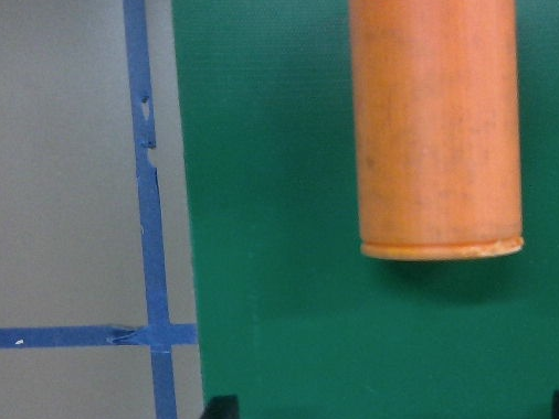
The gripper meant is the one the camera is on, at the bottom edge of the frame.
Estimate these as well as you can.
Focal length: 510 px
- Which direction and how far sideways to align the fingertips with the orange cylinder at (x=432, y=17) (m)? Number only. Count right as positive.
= +0.008
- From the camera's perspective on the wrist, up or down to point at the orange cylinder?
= up
